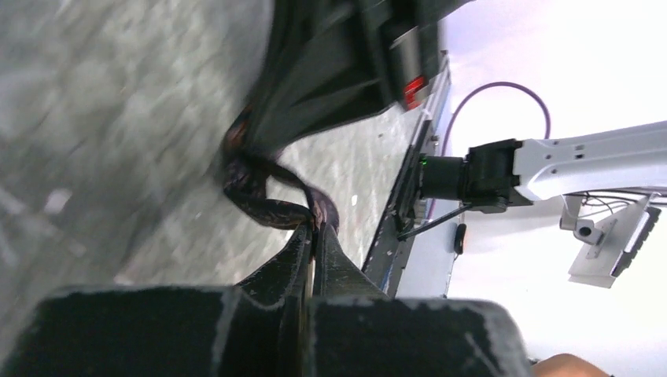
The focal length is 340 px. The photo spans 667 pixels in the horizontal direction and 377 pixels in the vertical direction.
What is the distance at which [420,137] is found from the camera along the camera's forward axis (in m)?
0.515

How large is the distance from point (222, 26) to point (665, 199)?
0.775 m

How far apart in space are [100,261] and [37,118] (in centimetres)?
5.6

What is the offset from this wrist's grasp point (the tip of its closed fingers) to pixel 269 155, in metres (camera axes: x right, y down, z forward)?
(-0.029, -0.037, 0.041)

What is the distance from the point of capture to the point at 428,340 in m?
0.031

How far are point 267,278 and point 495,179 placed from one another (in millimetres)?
397

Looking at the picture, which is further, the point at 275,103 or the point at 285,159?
the point at 285,159

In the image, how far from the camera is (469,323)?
0.032 meters

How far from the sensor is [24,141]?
10.7cm

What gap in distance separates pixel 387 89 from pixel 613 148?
0.987ft

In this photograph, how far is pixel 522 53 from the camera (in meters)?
0.584

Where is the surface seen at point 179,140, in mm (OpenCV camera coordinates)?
(-71, -23, 157)

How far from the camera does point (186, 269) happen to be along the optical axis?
0.166 metres

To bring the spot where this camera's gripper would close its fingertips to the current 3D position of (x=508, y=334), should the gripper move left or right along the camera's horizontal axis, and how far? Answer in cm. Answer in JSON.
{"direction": "right", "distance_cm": 2.3}

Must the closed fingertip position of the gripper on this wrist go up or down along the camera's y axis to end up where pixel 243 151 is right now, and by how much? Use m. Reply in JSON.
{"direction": "up", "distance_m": 0.039}

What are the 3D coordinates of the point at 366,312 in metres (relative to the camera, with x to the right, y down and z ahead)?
(0.003, 0.012, 0.033)

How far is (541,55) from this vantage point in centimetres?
57.3

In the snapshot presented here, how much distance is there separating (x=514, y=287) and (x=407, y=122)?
133.5 cm

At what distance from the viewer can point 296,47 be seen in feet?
0.467

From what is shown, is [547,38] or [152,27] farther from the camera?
[547,38]

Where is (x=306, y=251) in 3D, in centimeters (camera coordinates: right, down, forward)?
(-0.8, 1.9, 10.6)

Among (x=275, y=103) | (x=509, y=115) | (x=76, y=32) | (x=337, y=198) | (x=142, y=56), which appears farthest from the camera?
(x=509, y=115)

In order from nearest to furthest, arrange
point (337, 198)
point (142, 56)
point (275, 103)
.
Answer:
1. point (142, 56)
2. point (275, 103)
3. point (337, 198)

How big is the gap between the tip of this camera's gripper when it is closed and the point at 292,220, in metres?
0.013

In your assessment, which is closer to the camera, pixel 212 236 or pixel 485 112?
pixel 212 236

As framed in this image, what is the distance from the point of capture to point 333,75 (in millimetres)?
164

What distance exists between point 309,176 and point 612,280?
2.207 feet
